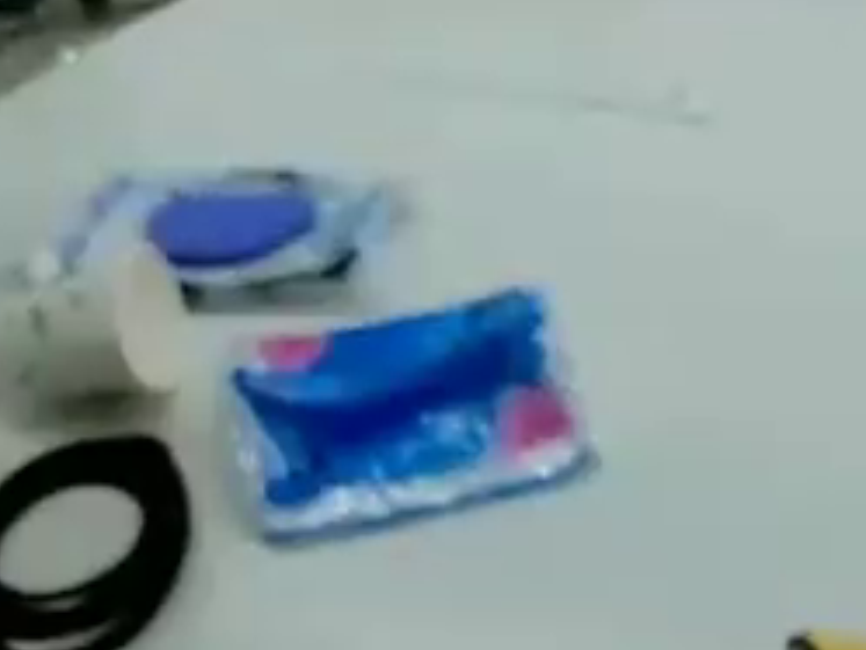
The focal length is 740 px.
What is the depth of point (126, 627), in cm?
23.2
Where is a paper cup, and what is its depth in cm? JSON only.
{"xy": [92, 335], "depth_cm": 29.2}
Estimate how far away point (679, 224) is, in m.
0.385
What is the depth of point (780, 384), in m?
0.285
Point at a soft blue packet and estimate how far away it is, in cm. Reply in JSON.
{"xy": [415, 415], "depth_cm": 28.6}
